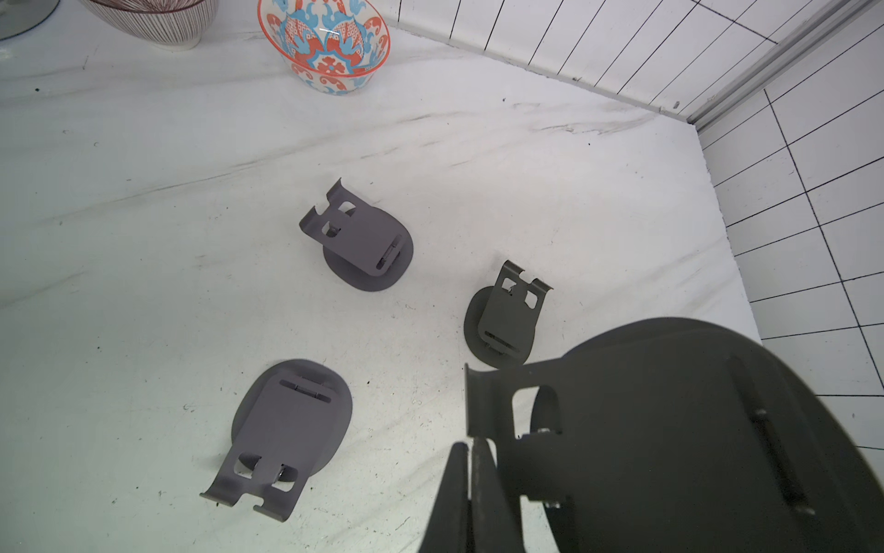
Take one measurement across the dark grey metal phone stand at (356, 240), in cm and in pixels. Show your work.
Real span ≈ 7.2 cm
Edge pixels: (332, 270), (382, 210)
Apparent span = √((382 − 332)² + (270 − 210)²) = 78 px
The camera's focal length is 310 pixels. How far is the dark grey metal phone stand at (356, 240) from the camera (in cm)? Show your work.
Depth = focal length × real span / apparent span = 310 × 7.2 / 78 = 28.6 cm
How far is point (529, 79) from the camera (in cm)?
46.3
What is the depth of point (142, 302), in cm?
23.9
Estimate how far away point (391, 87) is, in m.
0.377
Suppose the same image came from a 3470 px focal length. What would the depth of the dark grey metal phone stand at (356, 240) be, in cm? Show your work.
Depth = focal length × real span / apparent span = 3470 × 7.2 / 78 = 320.3 cm
